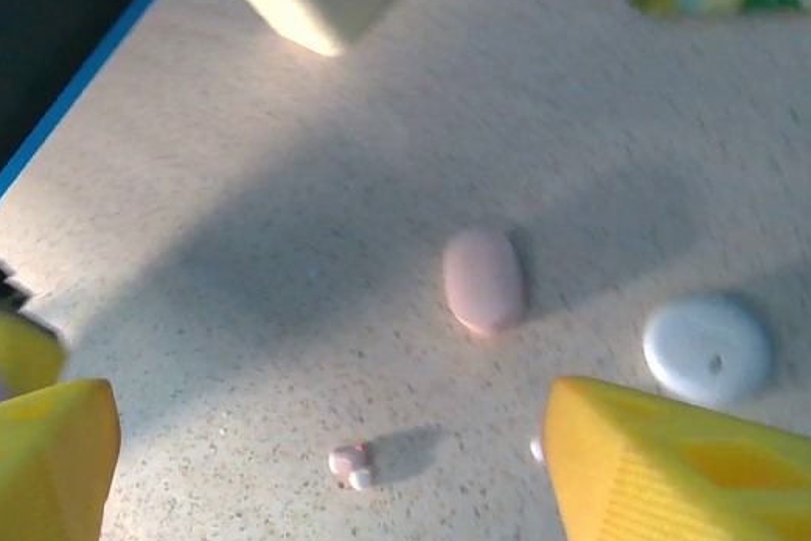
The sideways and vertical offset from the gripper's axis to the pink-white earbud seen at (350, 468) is 14 mm right and 214 mm down.
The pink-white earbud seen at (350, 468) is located 268 mm from the end effector's fingertips.
